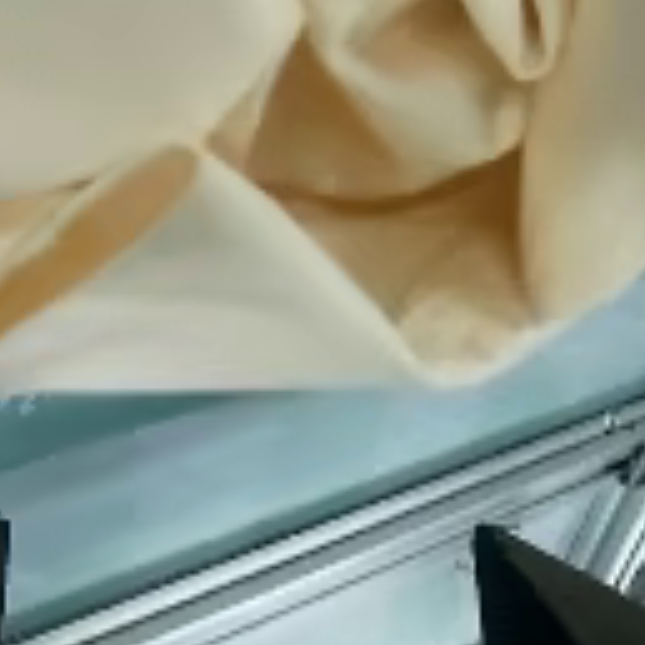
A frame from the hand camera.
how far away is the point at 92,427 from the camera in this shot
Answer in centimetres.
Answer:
Around 26.6 cm.
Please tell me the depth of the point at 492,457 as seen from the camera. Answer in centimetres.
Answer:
Around 39.8 cm.
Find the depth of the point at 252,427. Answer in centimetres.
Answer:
Around 30.4 cm.
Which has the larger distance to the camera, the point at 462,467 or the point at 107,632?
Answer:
The point at 462,467.
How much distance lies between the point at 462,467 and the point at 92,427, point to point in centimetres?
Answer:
Around 15.9 cm.
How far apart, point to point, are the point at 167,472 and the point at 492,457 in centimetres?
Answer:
Around 14.1 cm.
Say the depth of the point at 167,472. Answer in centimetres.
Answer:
Around 29.3 cm.
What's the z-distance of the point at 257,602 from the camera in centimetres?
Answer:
Around 34.3 cm.
